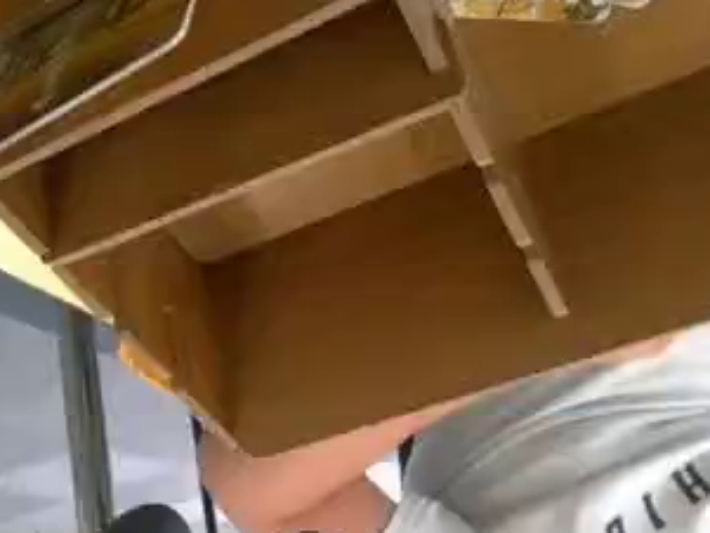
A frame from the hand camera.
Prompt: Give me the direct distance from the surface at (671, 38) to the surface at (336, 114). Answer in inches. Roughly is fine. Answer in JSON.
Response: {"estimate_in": 4}

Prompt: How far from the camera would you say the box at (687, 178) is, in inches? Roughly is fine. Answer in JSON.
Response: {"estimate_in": 10}

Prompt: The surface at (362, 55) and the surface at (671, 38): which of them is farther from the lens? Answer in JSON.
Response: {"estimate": "surface at (671, 38)"}

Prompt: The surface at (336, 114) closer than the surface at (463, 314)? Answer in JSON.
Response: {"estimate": true}

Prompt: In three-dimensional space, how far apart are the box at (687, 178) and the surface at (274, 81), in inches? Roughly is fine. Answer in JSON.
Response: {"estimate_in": 4}

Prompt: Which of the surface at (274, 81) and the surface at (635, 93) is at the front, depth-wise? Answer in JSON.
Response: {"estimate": "surface at (274, 81)"}

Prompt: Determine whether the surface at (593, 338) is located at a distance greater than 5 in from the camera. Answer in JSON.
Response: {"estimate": true}

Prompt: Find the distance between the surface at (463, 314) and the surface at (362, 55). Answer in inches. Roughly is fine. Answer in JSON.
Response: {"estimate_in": 3}

